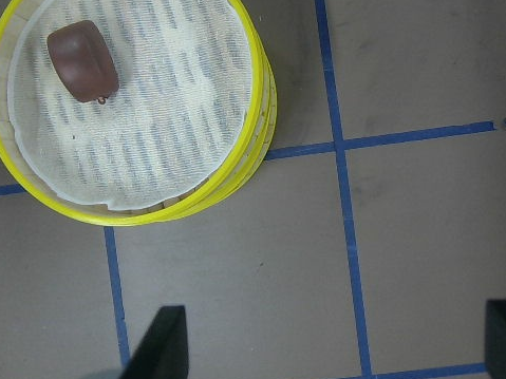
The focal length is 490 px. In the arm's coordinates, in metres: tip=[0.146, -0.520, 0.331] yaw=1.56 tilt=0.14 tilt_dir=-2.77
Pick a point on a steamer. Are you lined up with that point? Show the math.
Steamer: at (156, 120)
Spot straight below the gripper: (327, 201)
Error right in the image ≈ -0.140 m
Error up in the image ≈ 0.079 m
Image right, in the arm's axes = (cos(yaw), sin(yaw)) = (cos(1.56), sin(1.56)) = (0.011, 1.000)
Image up, in the arm's axes = (-sin(yaw), cos(yaw)) = (-1.000, 0.011)
Move = error right × image right + error up × image up = -0.140 × (0.011, 1.000) + 0.079 × (-1.000, 0.011) = (-0.081, -0.139) m
New position = tip + move = (0.146, -0.520) + (-0.081, -0.139) = (0.065, -0.659) m
Length of the move = √((-0.081)² + (-0.139)²) = 0.161 m
Lined up (within 0.02 m)? 0.161 ≥ 0.02, so no
